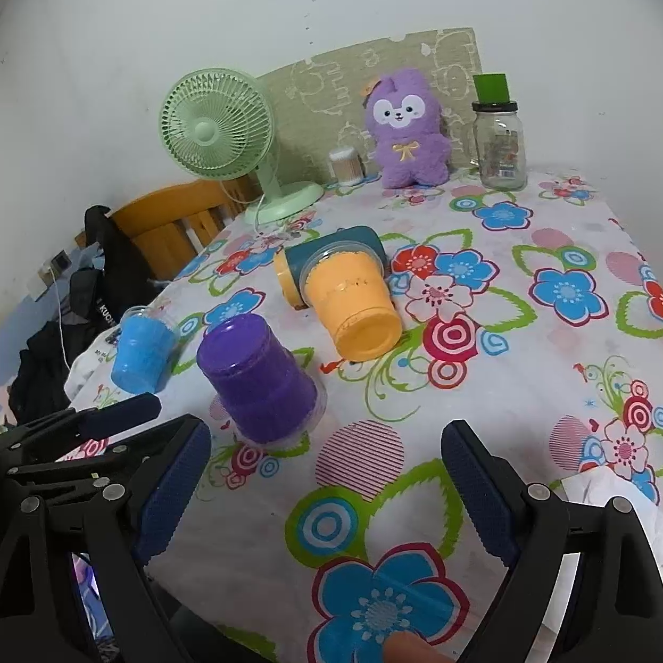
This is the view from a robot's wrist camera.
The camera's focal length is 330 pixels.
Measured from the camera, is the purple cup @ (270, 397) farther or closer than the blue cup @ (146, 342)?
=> closer
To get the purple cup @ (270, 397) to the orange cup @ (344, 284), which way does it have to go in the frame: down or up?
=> up
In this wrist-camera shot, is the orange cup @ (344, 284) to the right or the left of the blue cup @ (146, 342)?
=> right
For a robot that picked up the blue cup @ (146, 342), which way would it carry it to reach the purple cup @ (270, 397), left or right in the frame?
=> right
